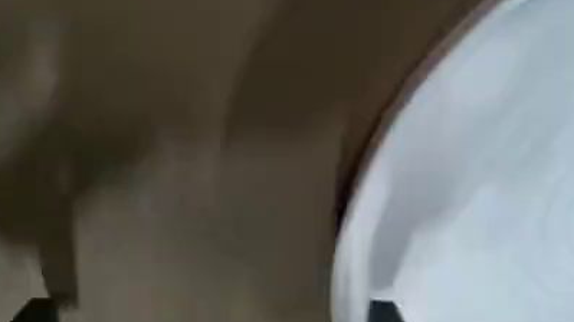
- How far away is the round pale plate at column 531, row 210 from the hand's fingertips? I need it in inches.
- 3.5 in
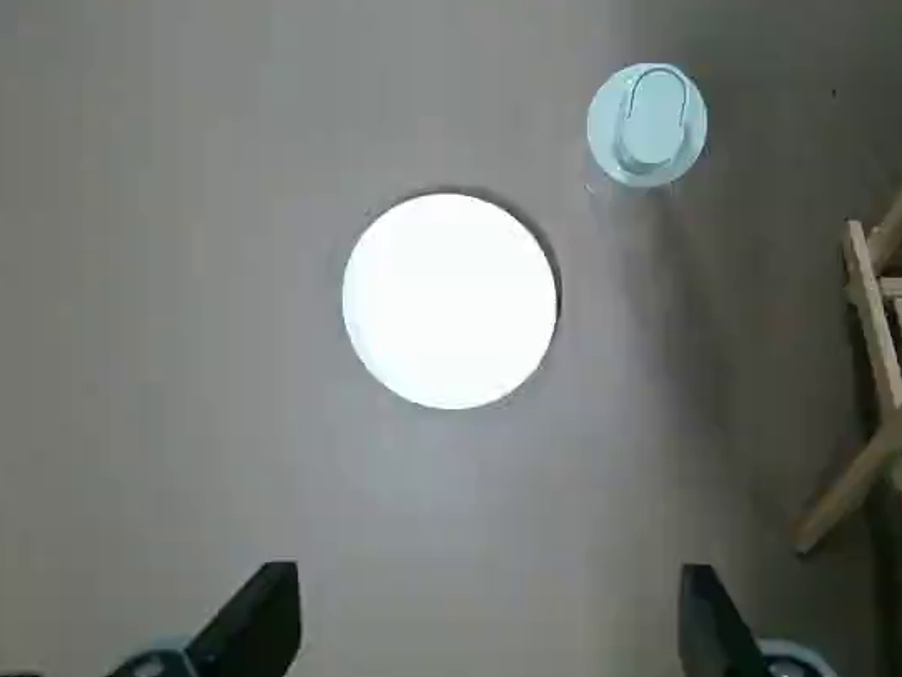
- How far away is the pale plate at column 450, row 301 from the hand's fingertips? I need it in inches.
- 16.8 in
